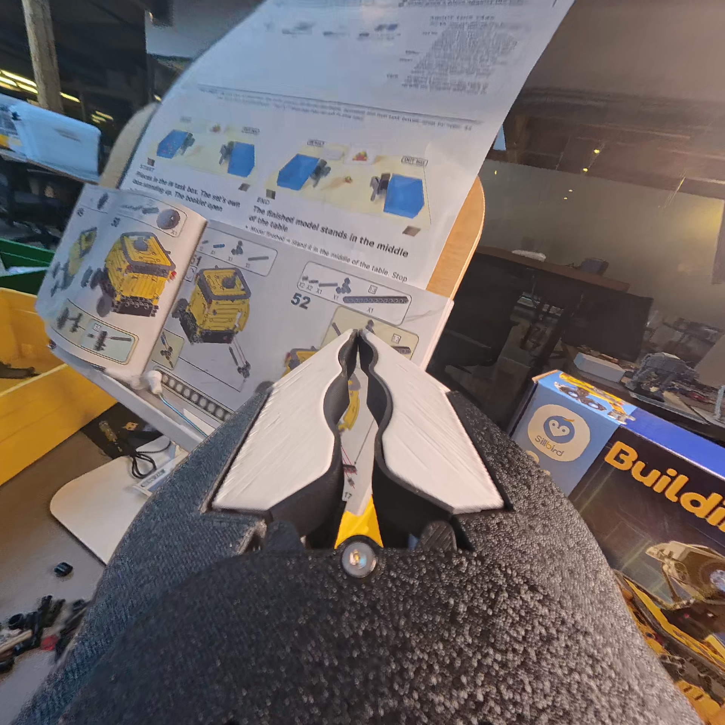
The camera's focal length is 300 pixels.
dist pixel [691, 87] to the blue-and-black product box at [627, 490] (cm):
377.2
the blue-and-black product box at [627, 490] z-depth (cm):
21.7
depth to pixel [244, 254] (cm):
20.5
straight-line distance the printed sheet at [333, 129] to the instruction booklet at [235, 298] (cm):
13.3
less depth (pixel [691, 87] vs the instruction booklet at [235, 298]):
instruction booklet at [235, 298]
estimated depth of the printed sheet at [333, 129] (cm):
20.7
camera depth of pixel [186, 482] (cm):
6.8
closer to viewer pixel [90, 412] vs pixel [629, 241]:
pixel [90, 412]
